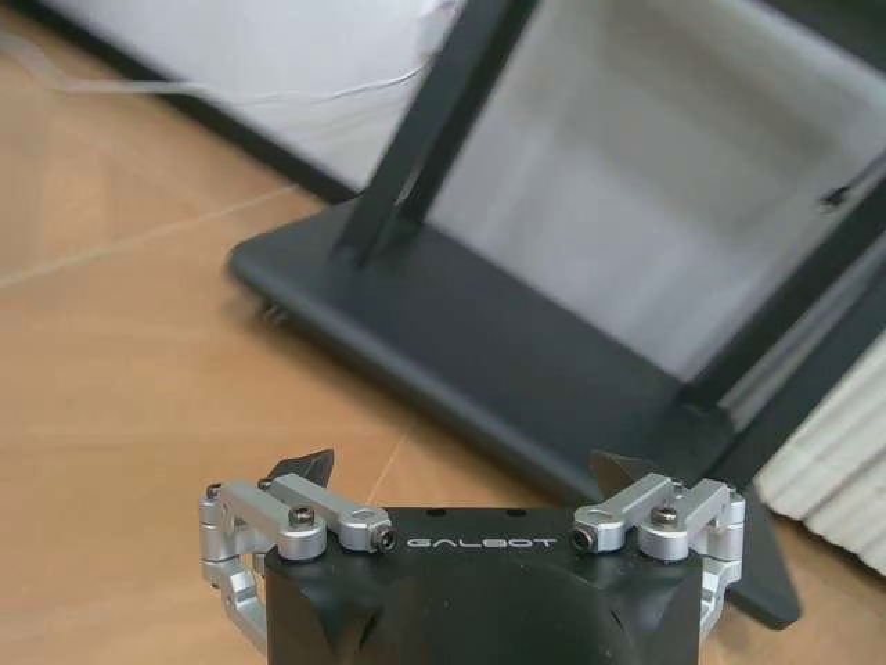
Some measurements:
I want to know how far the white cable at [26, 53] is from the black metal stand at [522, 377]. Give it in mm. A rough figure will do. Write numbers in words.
nine hundred sixty-nine millimetres
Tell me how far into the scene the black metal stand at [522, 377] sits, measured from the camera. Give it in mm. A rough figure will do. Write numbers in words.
six hundred fifty-five millimetres
